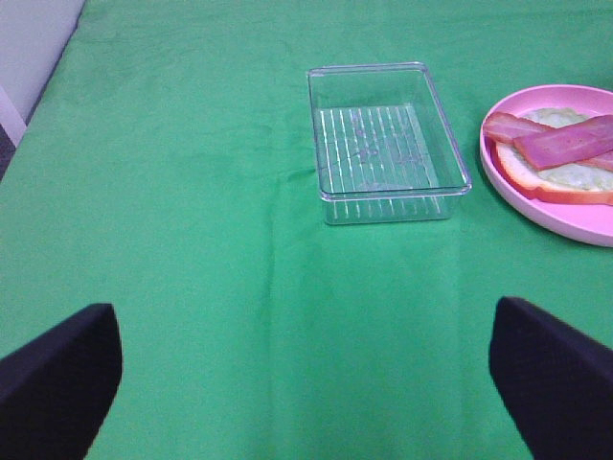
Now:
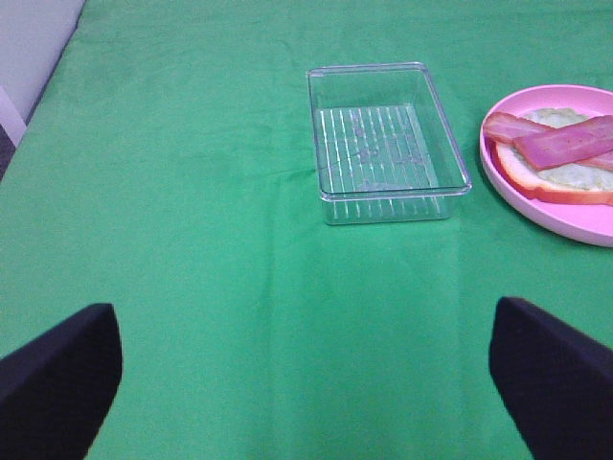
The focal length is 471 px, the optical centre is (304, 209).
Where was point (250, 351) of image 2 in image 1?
[250, 351]
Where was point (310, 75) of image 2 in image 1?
[310, 75]
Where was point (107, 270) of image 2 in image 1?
[107, 271]
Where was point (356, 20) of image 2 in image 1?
[356, 20]
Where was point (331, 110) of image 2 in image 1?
[331, 110]
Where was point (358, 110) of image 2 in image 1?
[358, 110]
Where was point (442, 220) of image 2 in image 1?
[443, 220]
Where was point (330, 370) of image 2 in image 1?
[330, 370]
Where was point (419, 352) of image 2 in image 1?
[418, 352]
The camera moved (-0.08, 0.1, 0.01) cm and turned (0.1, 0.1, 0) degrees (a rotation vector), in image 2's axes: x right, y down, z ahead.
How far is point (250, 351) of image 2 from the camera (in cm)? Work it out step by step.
Match in image 1: (250, 351)
Lens distortion: small
Corrected for the turn = (250, 351) rotated by (-0.1, -0.1, 0) degrees = (249, 352)
Disparity in x = 249 - 250 = -1 px, too small to triangulate
Depth ~ 37.0 cm
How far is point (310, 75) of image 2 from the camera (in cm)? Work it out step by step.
Match in image 1: (310, 75)
Lens distortion: small
Corrected for the turn = (310, 75) rotated by (-0.1, -0.1, 0) degrees = (309, 76)
Disparity in x = 309 - 310 = -1 px, too small to triangulate
Depth ~ 52.8 cm
